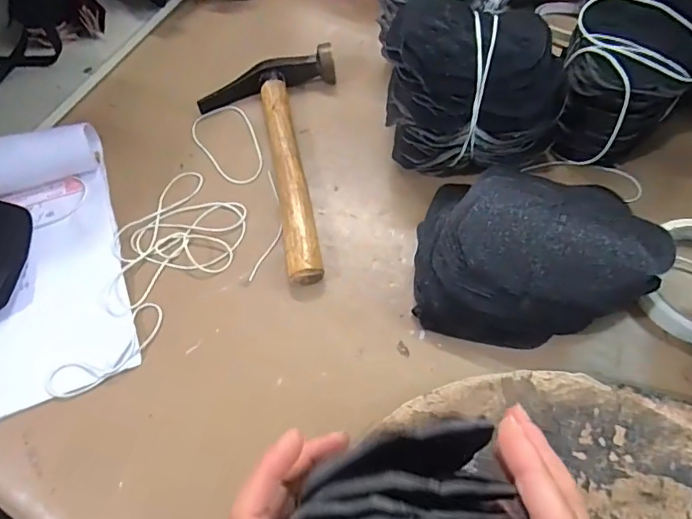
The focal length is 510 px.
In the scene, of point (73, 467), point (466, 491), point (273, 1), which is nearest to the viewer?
point (466, 491)

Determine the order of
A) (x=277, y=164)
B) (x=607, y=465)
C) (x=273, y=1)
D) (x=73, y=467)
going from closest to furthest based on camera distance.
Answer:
(x=607, y=465) < (x=73, y=467) < (x=277, y=164) < (x=273, y=1)

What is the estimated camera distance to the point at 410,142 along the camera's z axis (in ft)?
1.26

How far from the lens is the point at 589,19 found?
37.6cm

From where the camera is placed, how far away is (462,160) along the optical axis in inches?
15.22

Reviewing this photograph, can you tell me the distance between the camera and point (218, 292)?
15.07 inches

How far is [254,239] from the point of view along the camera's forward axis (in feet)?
1.31

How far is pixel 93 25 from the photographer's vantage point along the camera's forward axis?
504 mm

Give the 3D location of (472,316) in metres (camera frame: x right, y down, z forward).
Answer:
(0.085, 0.038, 0.341)

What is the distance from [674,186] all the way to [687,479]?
8.91 inches

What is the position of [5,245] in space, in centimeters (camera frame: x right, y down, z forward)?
(-26.5, -1.1, 38.8)

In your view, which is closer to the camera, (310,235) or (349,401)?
(349,401)

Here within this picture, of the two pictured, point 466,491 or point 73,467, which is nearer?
point 466,491

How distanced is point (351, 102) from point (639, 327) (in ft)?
0.98

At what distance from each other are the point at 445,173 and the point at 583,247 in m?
0.13

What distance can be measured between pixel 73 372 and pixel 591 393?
1.135 ft

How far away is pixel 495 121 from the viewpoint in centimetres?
36.0

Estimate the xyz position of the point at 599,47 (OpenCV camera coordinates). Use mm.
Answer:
(181, -152, 365)

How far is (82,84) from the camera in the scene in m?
0.50

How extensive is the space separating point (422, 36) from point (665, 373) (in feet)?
0.88

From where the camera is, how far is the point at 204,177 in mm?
436

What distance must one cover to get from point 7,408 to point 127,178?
205 millimetres
